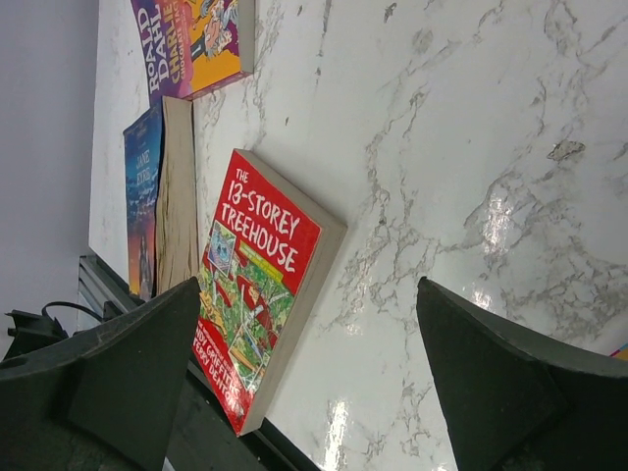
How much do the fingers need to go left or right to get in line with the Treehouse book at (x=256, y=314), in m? 0.039 m to the left
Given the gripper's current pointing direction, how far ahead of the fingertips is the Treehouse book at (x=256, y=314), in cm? 6.1 cm
